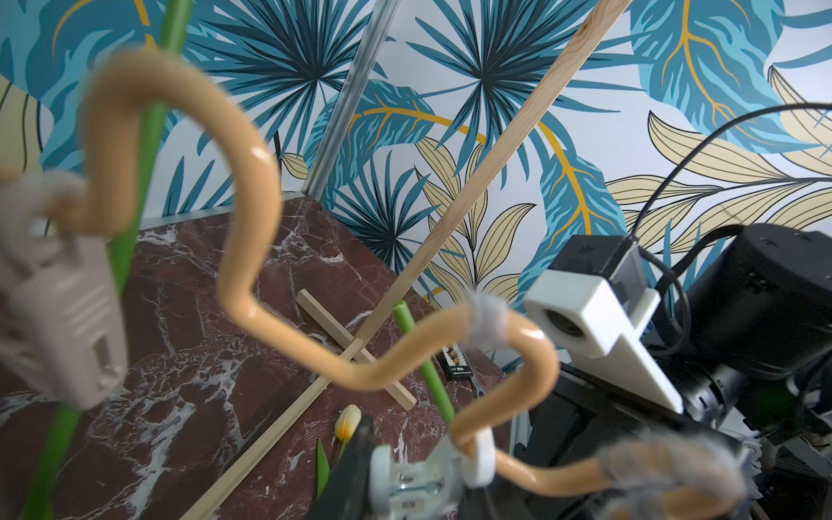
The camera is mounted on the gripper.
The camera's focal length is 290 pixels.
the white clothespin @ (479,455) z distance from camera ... 3 inches
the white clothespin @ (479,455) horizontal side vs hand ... right
